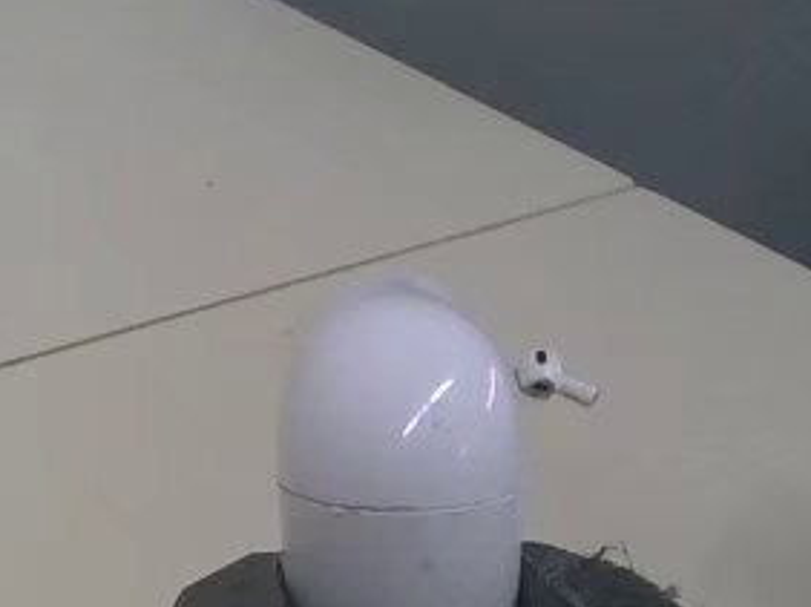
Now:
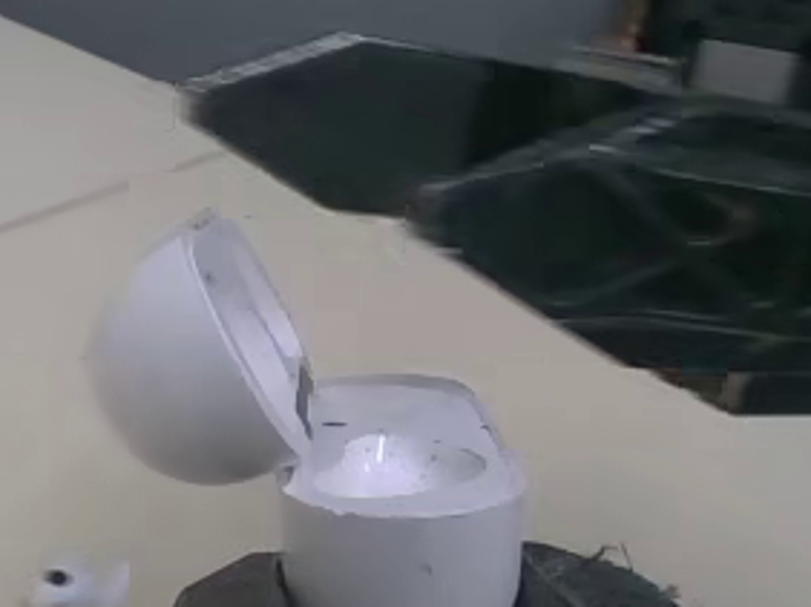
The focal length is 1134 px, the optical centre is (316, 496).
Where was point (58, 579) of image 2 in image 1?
hidden
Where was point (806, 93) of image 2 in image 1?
out of view
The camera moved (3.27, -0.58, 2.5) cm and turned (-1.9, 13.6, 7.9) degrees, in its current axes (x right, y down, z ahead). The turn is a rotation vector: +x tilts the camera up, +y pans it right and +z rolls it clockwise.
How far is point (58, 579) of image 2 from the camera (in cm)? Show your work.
Same point in image 1: hidden, so can't triangulate
Depth by eye ≈ 25.3 cm
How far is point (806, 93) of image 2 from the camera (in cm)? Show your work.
Same point in image 1: out of view, so can't triangulate
Depth by eye ≈ 15.6 cm
